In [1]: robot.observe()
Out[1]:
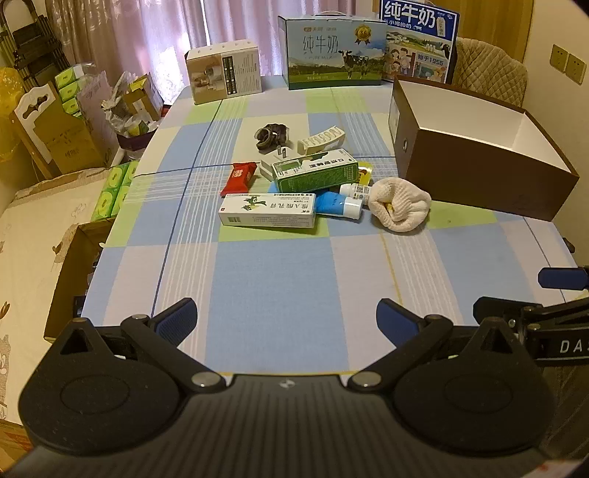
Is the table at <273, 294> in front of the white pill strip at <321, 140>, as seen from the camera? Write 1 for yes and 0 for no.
1
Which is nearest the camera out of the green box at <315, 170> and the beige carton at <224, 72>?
The green box is nearer the lens.
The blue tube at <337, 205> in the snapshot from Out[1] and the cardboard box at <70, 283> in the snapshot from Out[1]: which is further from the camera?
The cardboard box, it's more distant.
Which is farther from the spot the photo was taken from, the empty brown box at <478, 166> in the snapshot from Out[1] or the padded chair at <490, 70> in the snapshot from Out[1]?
It's the padded chair.
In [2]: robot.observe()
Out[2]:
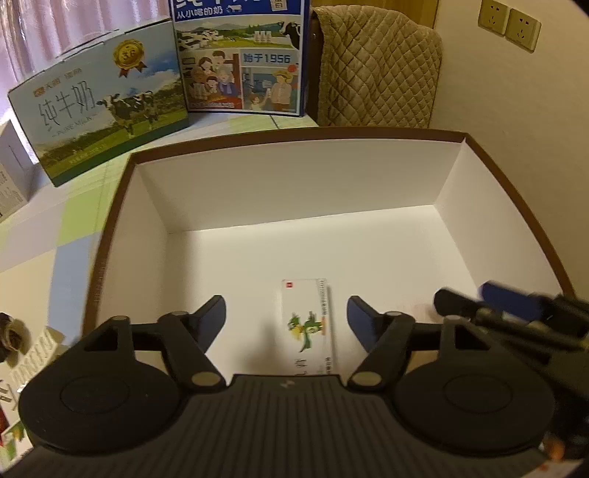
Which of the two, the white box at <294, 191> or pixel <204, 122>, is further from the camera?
That would be pixel <204, 122>.
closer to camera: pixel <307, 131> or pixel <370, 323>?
It's pixel <370, 323>.
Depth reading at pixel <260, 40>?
Depth: 34.9 cm.
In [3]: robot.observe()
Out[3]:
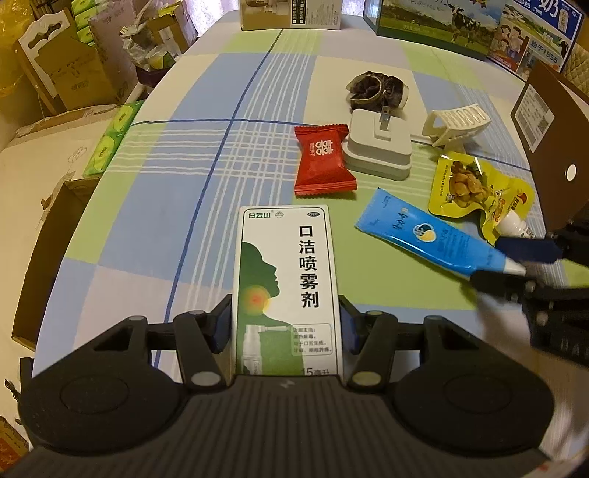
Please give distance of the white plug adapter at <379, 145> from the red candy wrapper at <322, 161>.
I get 5.2 cm.
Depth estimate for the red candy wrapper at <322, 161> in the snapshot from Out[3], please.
Looks like 20.9 cm.
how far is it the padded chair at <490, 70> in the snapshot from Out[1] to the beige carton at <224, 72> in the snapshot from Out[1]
Roughly 89.1 cm in a straight line.
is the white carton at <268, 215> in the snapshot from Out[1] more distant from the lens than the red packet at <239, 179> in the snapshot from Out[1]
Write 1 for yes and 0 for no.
0
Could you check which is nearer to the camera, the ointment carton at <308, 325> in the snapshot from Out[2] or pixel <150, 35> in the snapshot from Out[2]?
The ointment carton at <308, 325> in the snapshot from Out[2], I think.
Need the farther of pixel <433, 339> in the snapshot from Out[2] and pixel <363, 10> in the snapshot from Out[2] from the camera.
The farther one is pixel <363, 10> in the snapshot from Out[2].
